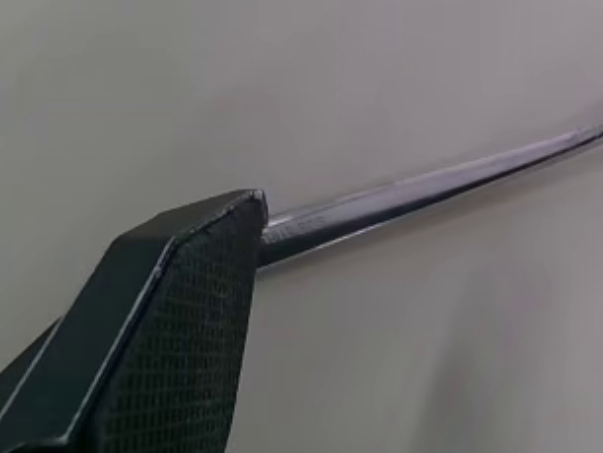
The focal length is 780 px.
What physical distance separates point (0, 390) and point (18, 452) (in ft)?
0.03

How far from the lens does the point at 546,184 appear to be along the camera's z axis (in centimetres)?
16.9

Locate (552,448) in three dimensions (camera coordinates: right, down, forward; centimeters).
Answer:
(4.5, 4.0, 13.8)

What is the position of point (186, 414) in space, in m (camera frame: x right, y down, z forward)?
(-0.011, 0.018, 0.077)

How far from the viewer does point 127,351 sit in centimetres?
6.6

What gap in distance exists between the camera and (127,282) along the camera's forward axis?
0.07 metres

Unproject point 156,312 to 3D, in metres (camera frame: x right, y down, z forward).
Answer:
(-0.012, 0.007, 0.070)

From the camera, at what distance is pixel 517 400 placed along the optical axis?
5.64 inches

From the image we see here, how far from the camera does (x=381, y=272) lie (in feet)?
0.51

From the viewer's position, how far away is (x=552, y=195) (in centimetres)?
16.7

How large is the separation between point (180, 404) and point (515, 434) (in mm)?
85

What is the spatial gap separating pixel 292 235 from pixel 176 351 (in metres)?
0.09

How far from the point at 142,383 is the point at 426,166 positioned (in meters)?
0.12

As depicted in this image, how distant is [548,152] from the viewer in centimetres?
17.3

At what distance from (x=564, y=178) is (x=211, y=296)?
0.11 meters

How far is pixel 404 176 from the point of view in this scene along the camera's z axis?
0.17 m

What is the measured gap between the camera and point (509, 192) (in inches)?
6.61
